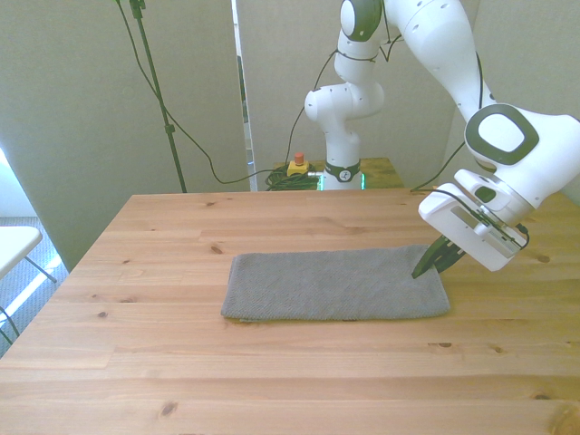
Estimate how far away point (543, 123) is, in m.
0.542
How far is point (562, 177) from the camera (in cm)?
52.9
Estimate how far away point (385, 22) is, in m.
0.742
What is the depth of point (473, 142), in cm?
58.5
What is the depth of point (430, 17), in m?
0.627
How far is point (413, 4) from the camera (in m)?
0.650
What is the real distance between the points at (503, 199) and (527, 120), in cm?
12.8
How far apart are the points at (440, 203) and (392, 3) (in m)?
0.424
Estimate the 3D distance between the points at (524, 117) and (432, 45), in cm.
20.9
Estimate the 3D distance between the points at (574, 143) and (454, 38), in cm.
26.7
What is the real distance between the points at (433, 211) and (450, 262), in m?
0.121
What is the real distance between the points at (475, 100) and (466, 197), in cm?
24.7
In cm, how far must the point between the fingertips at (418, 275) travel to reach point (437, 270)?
3.6
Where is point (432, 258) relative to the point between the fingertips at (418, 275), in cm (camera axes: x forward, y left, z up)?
-3.1, -1.5, 3.4
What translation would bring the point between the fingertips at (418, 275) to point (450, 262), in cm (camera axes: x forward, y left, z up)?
-2.7, -4.9, 2.7
